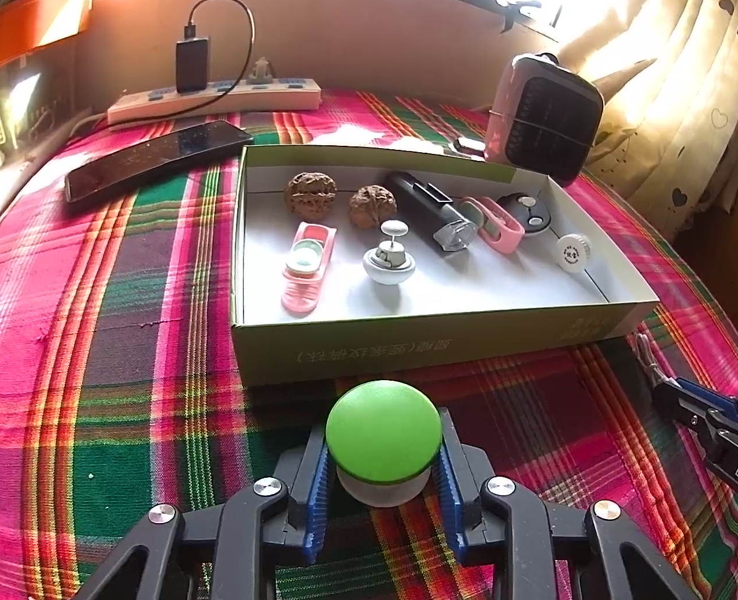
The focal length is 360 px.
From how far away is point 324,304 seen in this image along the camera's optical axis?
16.3cm

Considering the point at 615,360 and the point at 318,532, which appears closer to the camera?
the point at 318,532

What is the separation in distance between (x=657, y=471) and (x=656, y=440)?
0.068 ft

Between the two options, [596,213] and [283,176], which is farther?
[596,213]

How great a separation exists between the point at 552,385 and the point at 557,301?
66 millimetres

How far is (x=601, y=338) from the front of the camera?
0.182 metres

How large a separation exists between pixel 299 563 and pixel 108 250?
195mm

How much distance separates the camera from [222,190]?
22.1 centimetres

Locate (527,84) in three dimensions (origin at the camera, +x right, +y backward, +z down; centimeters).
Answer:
(14.3, -26.4, -20.4)

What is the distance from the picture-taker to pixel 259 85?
0.351 meters

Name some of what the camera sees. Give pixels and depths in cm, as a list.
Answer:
- open box (439, 334): 12.8 cm
- plaid cloth (92, 339): 12.8 cm
- green-capped knob (384, 435): 9.5 cm

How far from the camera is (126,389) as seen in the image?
11.7 centimetres

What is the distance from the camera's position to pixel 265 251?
18.1 centimetres

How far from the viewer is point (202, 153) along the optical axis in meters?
0.238

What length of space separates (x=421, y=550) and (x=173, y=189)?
253 mm

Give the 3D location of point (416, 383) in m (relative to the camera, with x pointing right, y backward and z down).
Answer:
(0.020, -0.145, 0.035)

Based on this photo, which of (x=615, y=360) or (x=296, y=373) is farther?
(x=615, y=360)

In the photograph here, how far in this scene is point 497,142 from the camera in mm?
312
